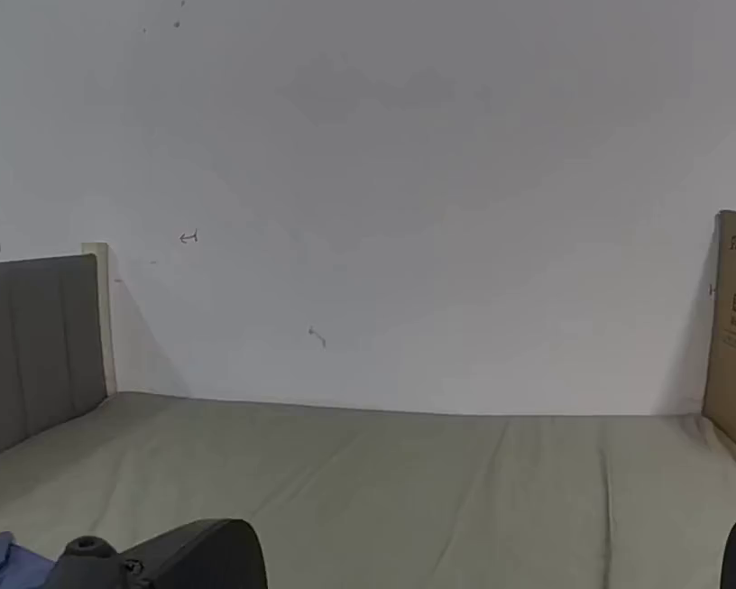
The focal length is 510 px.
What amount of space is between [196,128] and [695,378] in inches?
52.92

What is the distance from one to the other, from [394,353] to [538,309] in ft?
1.106

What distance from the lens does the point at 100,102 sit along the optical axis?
1230 millimetres

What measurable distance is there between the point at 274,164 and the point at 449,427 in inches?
27.54

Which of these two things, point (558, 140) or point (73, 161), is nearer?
point (558, 140)

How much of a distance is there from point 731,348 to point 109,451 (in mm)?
1293

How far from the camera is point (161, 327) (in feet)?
4.124

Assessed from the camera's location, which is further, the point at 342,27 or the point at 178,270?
the point at 178,270

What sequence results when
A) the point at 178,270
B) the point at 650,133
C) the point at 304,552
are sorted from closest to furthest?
the point at 304,552, the point at 650,133, the point at 178,270

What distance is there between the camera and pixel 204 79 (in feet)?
3.826

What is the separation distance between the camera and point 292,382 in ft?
3.950

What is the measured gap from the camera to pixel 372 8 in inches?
42.13

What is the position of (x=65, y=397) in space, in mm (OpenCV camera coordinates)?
(-717, 227, 1072)

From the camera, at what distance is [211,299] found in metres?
1.220

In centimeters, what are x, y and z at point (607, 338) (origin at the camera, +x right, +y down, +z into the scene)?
(53.2, 10.0, 105.5)

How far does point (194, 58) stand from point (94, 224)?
494 mm

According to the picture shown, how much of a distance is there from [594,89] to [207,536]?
116.4cm

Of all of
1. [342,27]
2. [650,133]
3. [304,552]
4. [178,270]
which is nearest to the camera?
[304,552]

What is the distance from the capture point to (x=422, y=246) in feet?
3.643

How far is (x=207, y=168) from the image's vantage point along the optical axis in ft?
3.892

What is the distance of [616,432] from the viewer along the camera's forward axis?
95.4 centimetres

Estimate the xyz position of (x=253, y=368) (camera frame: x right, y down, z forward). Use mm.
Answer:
(-280, 174, 1220)

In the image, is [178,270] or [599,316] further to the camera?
[178,270]
